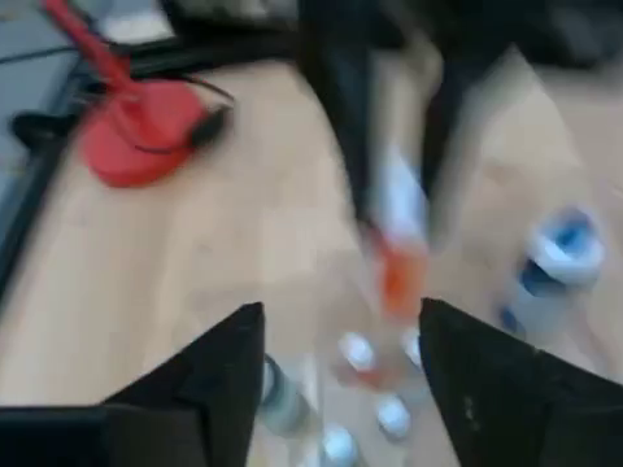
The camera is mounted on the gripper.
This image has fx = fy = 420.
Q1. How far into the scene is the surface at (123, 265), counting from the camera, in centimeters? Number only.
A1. 38.8

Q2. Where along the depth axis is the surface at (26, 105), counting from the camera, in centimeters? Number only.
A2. 220.4

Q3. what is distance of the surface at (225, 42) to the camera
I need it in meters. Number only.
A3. 0.532

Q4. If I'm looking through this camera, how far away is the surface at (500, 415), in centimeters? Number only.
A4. 7.0

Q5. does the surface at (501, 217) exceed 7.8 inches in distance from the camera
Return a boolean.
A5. true

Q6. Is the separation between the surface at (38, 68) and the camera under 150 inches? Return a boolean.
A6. true

